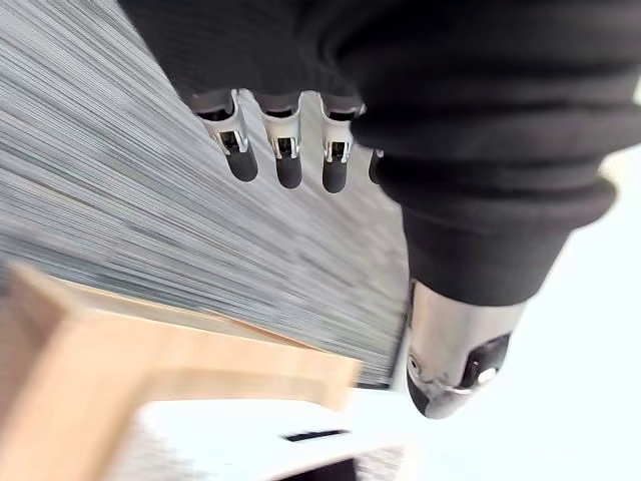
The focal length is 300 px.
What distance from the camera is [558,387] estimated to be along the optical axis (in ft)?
3.394

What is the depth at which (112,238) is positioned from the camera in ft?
1.745

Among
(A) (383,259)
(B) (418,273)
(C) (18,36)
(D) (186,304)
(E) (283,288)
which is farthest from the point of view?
(A) (383,259)

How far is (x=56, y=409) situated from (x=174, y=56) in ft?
0.751

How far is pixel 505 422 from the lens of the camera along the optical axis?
1.085m

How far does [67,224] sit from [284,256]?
1.521 feet

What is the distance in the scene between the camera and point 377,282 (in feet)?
4.050

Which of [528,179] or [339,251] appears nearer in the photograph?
[528,179]

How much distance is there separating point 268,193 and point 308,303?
1.162ft

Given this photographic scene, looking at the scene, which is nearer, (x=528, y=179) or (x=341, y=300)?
(x=528, y=179)

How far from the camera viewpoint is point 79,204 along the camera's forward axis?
0.494m

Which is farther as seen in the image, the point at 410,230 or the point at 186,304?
the point at 186,304

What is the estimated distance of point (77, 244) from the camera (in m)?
0.496

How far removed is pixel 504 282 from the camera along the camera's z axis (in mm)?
68

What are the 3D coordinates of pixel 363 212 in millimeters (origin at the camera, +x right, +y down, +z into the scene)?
(131, -138, 1108)

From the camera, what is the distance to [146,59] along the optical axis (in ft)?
1.797

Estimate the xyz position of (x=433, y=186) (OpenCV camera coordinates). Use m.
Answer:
(0.021, -0.013, 0.060)

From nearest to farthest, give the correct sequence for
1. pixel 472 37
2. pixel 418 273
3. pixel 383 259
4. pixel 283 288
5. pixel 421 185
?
pixel 472 37, pixel 421 185, pixel 418 273, pixel 283 288, pixel 383 259

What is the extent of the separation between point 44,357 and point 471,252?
0.248m

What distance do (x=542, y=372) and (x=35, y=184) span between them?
144.9cm

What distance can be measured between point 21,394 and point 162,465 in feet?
0.316

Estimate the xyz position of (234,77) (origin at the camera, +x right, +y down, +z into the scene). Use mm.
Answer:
(-22, -41, 72)

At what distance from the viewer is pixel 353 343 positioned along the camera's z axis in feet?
3.717
